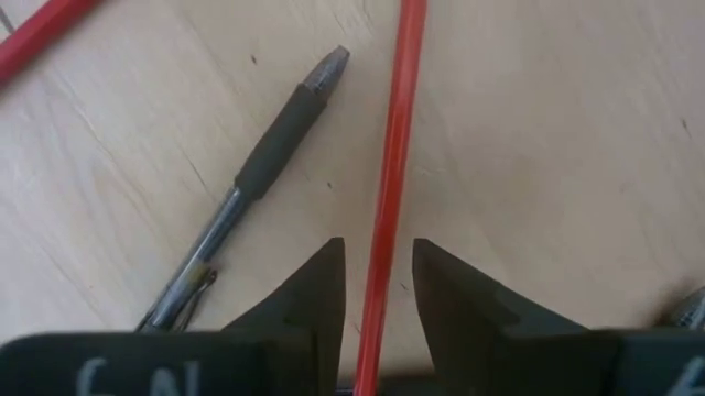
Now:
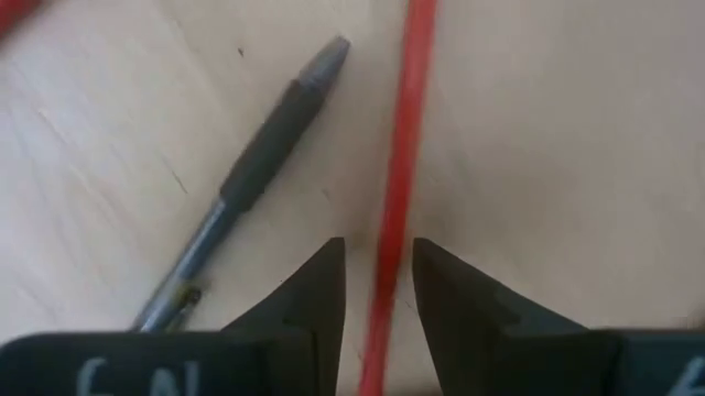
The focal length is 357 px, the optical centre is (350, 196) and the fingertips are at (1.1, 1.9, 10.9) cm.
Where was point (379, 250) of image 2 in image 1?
[376, 236]
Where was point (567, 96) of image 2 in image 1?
[542, 98]
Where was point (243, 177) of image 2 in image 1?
[256, 169]
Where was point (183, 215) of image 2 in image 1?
[201, 202]
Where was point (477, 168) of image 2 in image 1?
[463, 162]
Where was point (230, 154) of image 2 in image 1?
[244, 149]
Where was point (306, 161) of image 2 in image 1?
[311, 155]
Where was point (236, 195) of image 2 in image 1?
[249, 185]
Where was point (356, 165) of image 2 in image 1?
[355, 159]
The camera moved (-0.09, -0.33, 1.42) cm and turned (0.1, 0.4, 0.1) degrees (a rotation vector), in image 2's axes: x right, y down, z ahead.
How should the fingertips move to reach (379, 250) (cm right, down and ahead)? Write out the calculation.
Same point in image 1: (376, 236)
Lens distortion: small, but there's too little parallax to triangulate reliably
Estimated depth ≈ 11.6 cm
Right of the camera = (x − centre x) × depth / focal length = (379 − 350) × 11.6 / 357 = 0.9 cm
Down from the camera = (y − centre y) × depth / focal length = (250 − 196) × 11.6 / 357 = 1.8 cm
Offset = (right, down, depth) − fingertips = (0.9, 1.8, 11.6) − (1.1, 1.9, 10.9) = (-0.2, -0.1, 0.7) cm
Between the fingers? maybe
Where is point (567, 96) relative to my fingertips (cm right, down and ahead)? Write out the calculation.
Same point in image 1: (542, 98)
Lens distortion: small
Corrected for the turn = (542, 98) rotated by (-0.1, -0.4, -0.1) degrees = (539, 99)
Disparity in x = 539 − 567 = -28 px
Pixels from centre = 539 − 350 = 189 px
Depth = (focal length × move right − pixels from centre × move ahead) / disparity = (357 × (-0.09) − 189 × 1.42) / (-28) = (-32.13 − 268.38) / (-28) = -300.51 / (-28) = 10.7 cm
Right of the camera = (x − centre x) × depth / focal length = (567 − 350) × 10.7 / 357 = 6.5 cm
Down from the camera = (y − centre y) × depth / focal length = (96 − 196) × 10.7 / 357 = -3.0 cm
Offset = (right, down, depth) − fingertips = (6.5, -3.0, 10.7) − (1.1, 1.9, 10.9) = (5.4, -4.9, -0.2) cm
Between the fingers? no
